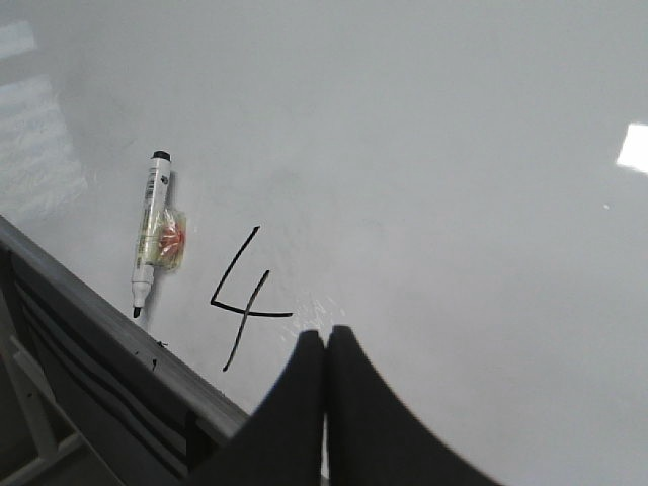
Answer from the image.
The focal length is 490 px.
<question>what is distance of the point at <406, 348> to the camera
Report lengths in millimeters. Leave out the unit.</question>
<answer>289</answer>
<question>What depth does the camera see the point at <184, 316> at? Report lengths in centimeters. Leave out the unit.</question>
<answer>37.2</answer>
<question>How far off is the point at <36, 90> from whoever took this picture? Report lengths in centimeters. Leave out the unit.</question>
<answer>56.2</answer>
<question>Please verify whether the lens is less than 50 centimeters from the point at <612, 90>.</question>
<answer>Yes.</answer>
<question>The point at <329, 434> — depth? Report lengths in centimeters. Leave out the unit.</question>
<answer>9.6</answer>
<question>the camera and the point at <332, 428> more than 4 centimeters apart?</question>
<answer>Yes.</answer>
